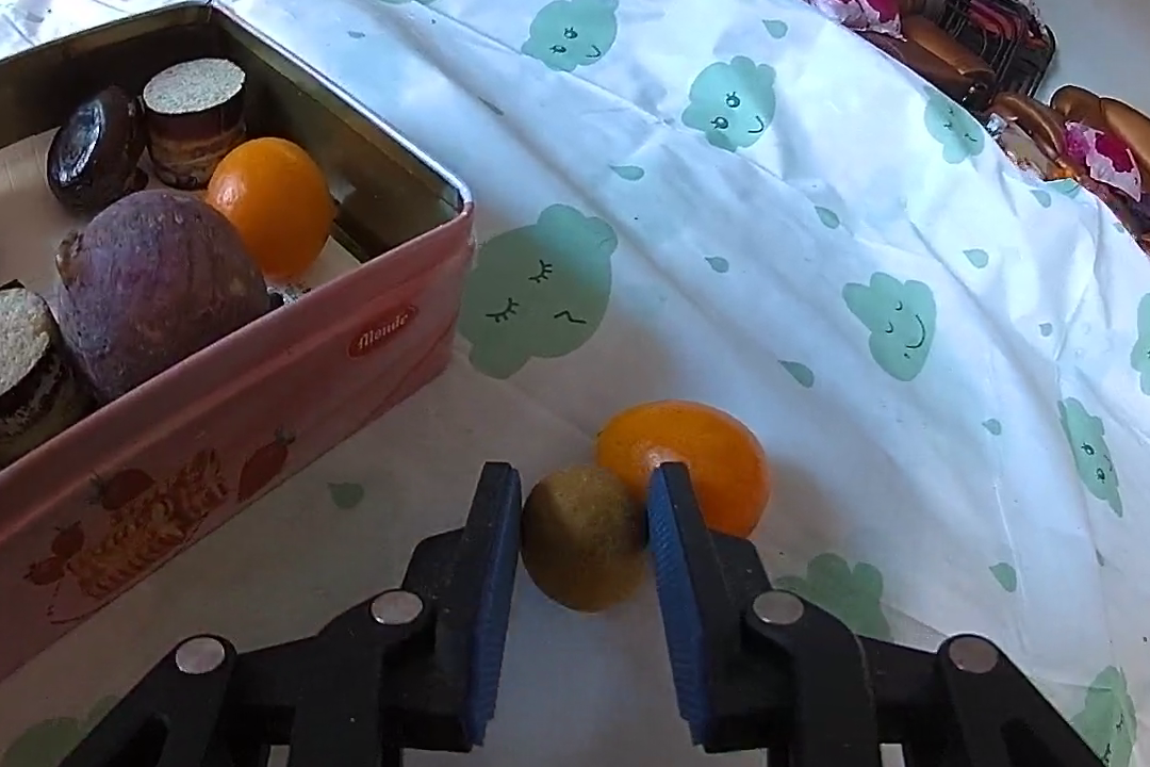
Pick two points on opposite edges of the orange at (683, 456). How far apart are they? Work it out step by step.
Actual span: about 3.9 cm
Opposite edges: (605, 426), (770, 490)
Span in the image = sqrt((770 - 605)^2 + (490 - 426)^2) = 177 px
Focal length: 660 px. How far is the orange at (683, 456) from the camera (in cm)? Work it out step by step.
Depth = focal length * actual span / span in the image = 660 * 3.9 / 177 = 14.5 cm
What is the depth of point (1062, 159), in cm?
244.7
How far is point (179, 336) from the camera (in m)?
0.10
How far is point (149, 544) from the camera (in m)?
0.10
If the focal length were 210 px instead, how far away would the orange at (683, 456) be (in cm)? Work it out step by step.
Depth = focal length * actual span / span in the image = 210 * 3.9 / 177 = 4.6 cm
